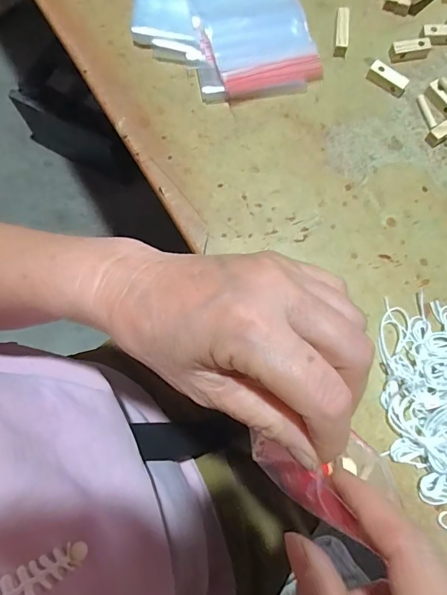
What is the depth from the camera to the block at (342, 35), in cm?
34.8
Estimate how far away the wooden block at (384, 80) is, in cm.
33.7
